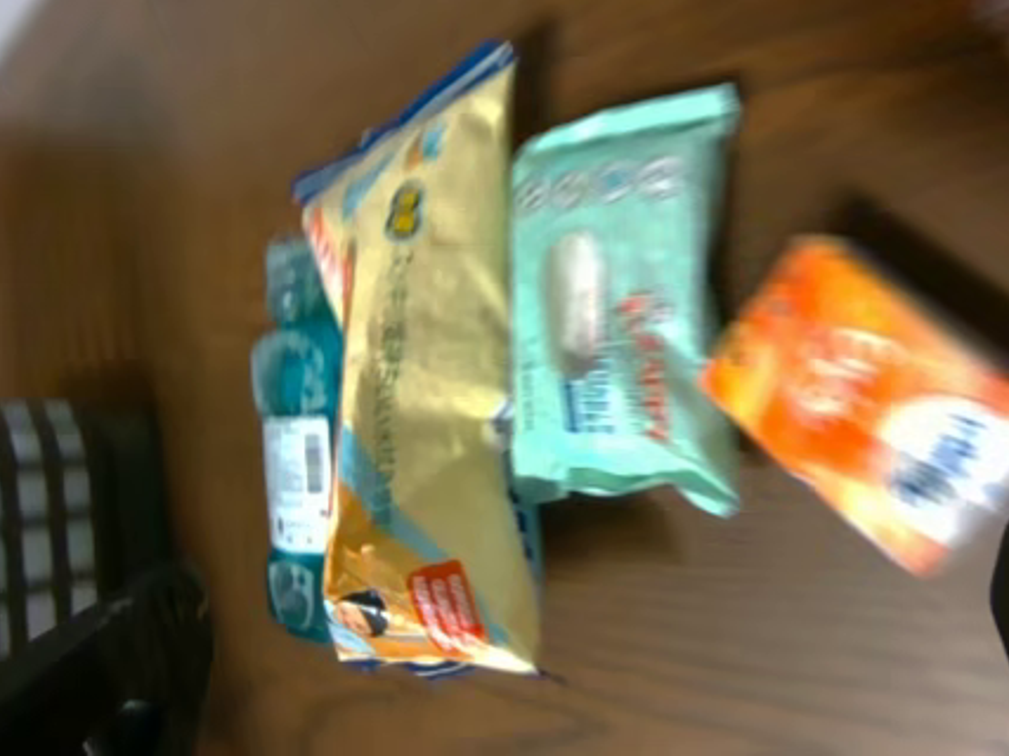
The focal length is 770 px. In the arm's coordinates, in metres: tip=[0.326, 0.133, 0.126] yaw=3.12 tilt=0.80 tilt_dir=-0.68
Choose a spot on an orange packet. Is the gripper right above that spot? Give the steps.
Orange packet: pixel (868, 393)
Where the gripper would land: (877, 489)
Offset right in the picture ≈ -0.001 m
Offset up in the picture ≈ 0.022 m
Picture right, in the arm's axes = (cos(yaw), sin(yaw)) = (cos(3.12), sin(3.12)) = (-1.000, 0.022)
Picture up, in the arm's axes = (-sin(yaw), cos(yaw)) = (-0.022, -1.000)
Move = offset right × picture right + offset up × picture up = -0.001 × (-1.000, 0.022) + 0.022 × (-0.022, -1.000) = (0.001, -0.022) m
Goal = tip + move = (0.326, 0.133) + (0.001, -0.022) = (0.327, 0.111) m
Distance to move = √(0.001² + (-0.022)²) = 0.022 m
Lined up (within 0.02 m)? 0.022 ≥ 0.02, so no
